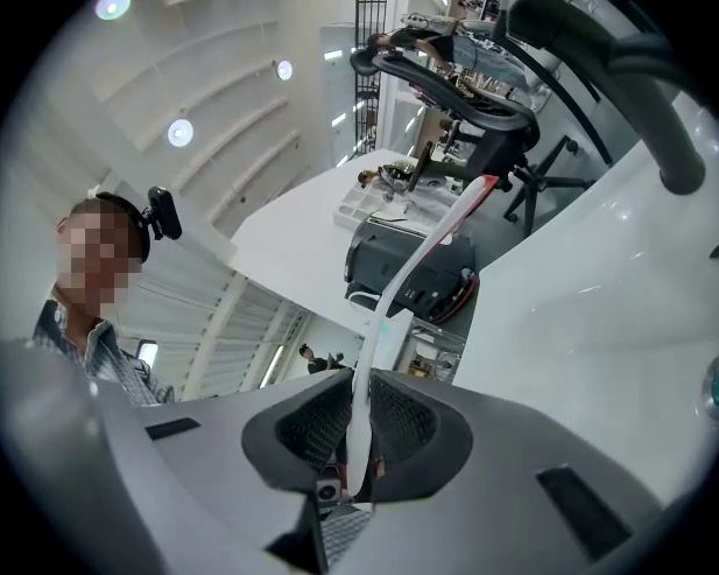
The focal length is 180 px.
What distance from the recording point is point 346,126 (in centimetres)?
500.3

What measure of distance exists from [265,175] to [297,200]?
3423 millimetres

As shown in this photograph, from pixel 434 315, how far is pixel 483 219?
3.441ft

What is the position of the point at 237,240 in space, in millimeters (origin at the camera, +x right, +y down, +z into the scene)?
(-2257, -853, 2825)

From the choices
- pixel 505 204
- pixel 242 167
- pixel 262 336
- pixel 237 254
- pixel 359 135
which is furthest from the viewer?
pixel 359 135

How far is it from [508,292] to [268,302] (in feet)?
12.088

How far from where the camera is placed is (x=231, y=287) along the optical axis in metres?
2.125

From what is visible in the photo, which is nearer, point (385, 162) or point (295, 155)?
point (385, 162)

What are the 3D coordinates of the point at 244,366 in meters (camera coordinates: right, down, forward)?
(-2.588, 1.780, 3.369)

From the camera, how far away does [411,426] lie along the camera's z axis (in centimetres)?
6.9

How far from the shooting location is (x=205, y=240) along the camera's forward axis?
135.0 centimetres

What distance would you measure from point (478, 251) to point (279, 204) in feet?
11.466

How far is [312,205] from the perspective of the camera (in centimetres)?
306.5

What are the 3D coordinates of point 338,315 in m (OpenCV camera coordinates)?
(-0.192, 0.256, 1.594)

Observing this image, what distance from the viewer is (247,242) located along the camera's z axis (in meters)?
2.787

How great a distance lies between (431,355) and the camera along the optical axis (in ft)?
4.921

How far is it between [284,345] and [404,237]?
13.587 feet

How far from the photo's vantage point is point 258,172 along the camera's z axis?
4.670 meters

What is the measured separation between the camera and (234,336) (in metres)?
2.616

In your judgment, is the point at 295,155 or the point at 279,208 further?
the point at 295,155

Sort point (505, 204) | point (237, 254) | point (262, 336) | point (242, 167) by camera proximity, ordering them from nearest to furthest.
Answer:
point (505, 204) < point (237, 254) < point (262, 336) < point (242, 167)

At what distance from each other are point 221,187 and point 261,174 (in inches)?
57.50

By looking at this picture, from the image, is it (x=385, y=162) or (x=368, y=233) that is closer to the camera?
(x=368, y=233)
